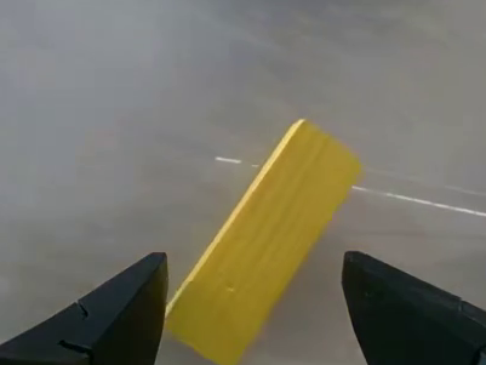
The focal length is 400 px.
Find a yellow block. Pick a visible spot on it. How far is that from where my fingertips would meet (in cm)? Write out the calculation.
Where the fingertips would meet: at (265, 272), depth: about 10.9 cm
Yellow block: at (264, 238), depth: about 10.3 cm
Forward = object depth - fingertip depth = 10.3 - 10.9 = -0.6 cm
Right of the fingertips: about -0.1 cm
Down from the fingertips: about -1.0 cm
Distance = sqrt(forward^2 + right^2 + down^2) = sqrt((-0.6)^2 + (-0.1)^2 + (-1.0)^2) = 1.2 cm
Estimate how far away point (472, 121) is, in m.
0.13
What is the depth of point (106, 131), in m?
0.12
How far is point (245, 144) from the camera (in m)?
0.13
